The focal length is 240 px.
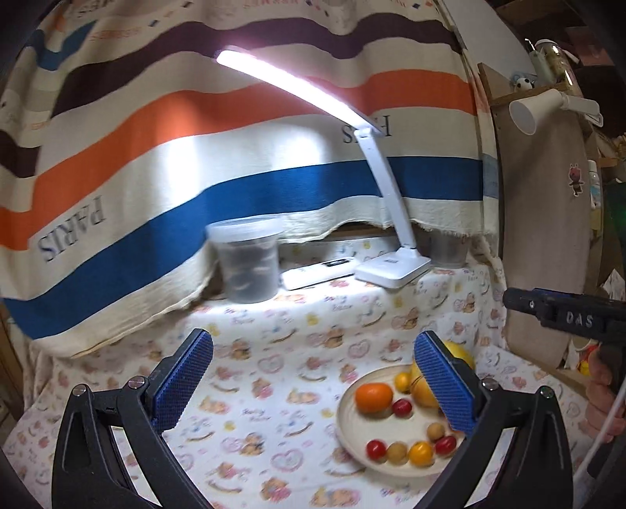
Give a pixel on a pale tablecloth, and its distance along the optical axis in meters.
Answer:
(254, 352), 0.307 meters

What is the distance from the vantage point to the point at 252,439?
23.2 cm

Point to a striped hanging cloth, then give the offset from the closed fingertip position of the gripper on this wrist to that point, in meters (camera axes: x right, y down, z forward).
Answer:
[234, 176], offset (-0.116, -0.163, 0.203)

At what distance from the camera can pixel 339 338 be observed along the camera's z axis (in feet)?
1.08

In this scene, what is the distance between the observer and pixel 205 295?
1.088 feet

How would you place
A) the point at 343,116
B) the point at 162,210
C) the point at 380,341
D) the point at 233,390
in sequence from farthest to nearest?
the point at 380,341 → the point at 233,390 → the point at 343,116 → the point at 162,210

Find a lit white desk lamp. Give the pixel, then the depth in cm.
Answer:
(391,269), 34.1 cm

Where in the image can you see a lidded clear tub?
[248,262]

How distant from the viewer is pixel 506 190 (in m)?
0.34

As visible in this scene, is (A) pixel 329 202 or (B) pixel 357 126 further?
(A) pixel 329 202

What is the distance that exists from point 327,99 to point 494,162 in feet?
0.86

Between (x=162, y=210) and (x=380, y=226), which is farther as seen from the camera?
(x=380, y=226)

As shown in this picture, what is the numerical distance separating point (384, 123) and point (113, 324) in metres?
0.46

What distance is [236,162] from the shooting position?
326 mm

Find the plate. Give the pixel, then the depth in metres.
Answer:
(348, 430), 0.233 metres

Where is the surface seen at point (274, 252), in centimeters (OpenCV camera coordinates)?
(-5.0, -1.2, 32.0)

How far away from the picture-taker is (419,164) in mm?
303

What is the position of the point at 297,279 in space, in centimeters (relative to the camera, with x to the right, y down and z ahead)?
(-2.1, 2.7, 35.3)

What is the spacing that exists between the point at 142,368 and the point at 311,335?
0.875 ft

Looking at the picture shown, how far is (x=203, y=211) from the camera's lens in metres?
0.29

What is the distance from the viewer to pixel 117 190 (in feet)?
0.67

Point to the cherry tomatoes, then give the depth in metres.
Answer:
(402, 407), 0.245 metres

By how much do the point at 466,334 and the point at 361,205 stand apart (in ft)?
1.01
